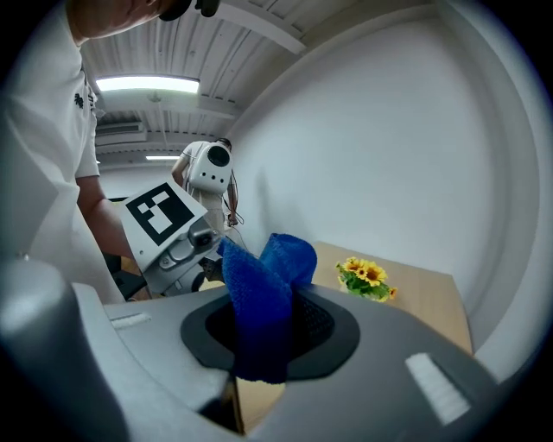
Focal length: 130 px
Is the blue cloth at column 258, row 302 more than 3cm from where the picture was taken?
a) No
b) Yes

b) Yes

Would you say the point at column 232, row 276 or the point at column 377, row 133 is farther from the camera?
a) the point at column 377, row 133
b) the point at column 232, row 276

a) the point at column 377, row 133

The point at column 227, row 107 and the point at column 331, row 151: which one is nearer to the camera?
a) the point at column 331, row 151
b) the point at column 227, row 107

a) the point at column 331, row 151

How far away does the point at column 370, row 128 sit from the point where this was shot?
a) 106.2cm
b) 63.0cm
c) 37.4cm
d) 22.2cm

b) 63.0cm

